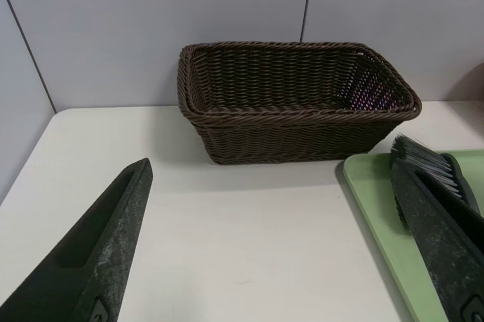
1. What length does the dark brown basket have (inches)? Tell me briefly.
It's 12 inches long.
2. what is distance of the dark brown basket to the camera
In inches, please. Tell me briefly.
About 21 inches.
